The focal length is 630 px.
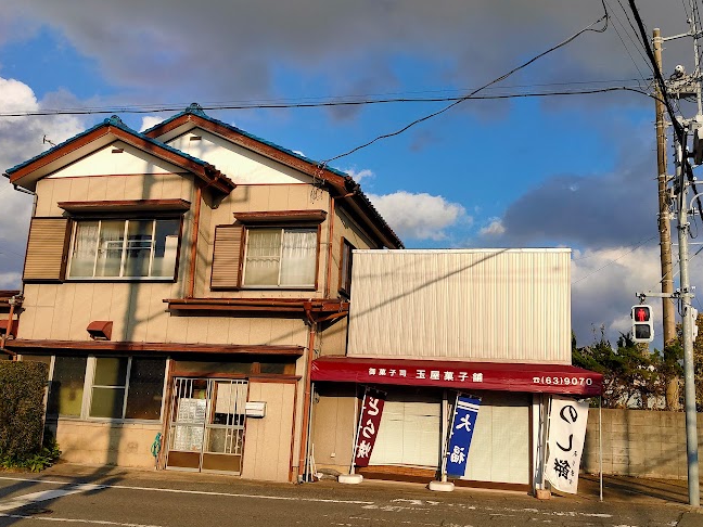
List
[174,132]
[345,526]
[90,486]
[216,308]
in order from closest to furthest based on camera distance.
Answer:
[345,526]
[90,486]
[216,308]
[174,132]

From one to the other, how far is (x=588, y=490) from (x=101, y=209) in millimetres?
14100

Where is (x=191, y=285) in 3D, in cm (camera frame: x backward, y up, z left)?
(-1598, -56, 403)

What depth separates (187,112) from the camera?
1741 centimetres

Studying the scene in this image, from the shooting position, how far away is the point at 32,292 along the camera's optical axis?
16872 millimetres

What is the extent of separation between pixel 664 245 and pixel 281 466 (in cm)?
1310

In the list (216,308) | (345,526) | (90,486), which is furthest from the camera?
(216,308)

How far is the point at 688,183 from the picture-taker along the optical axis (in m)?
12.9

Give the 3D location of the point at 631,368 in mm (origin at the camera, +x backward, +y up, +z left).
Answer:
(-21409, -3622, -9698)

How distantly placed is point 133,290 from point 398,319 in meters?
6.79

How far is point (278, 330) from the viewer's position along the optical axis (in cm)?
1507

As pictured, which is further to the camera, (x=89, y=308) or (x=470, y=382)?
(x=89, y=308)

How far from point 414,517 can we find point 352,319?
21.2 ft

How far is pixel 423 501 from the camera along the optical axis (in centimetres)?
1243

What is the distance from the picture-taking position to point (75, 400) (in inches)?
638

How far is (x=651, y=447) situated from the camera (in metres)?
17.4

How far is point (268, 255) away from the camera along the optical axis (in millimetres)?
16376

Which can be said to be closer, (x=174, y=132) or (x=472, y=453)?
(x=472, y=453)

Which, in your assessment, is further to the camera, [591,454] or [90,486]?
[591,454]

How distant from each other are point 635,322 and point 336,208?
25.4ft

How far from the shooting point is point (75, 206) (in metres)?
16.8

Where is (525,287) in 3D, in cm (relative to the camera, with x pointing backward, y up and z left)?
(-1521, -60, -425)

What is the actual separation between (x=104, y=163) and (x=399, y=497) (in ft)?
38.3
